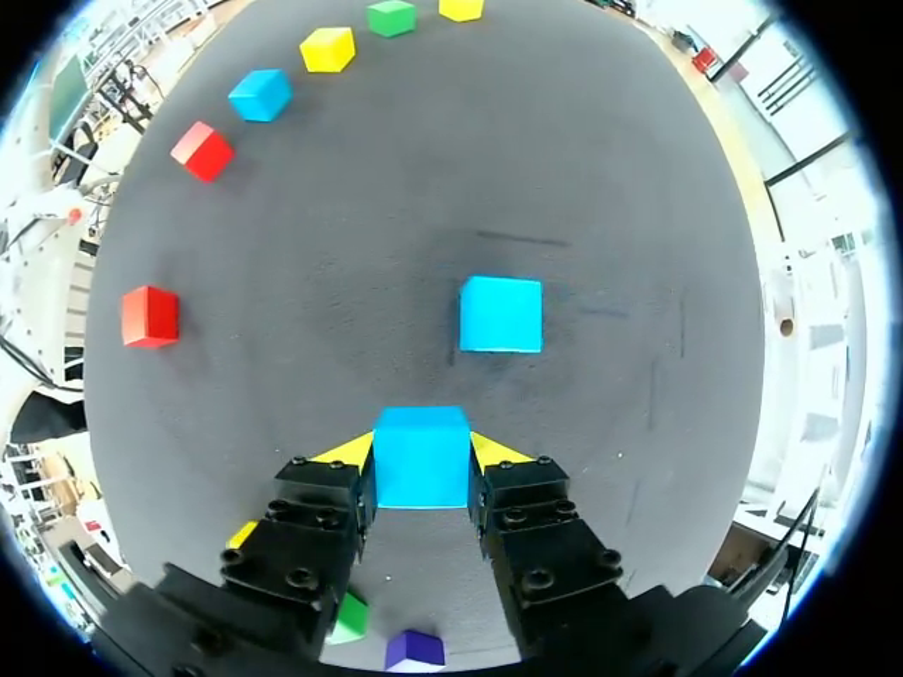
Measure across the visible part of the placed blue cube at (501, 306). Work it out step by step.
True size: about 3.0 cm
Opposite edges: (501, 277), (501, 351)
Size in the image = 351 - 277 = 74 px
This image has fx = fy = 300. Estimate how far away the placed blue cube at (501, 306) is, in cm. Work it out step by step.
Distance = focal length * true size / size in the image = 300 * 3.0 / 74 = 12.2 cm
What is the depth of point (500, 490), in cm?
6.3
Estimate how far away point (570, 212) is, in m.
0.152
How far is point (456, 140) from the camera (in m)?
0.153
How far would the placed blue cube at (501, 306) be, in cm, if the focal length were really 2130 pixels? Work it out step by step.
Distance = focal length * true size / size in the image = 2130 * 3.0 / 74 = 86.4 cm
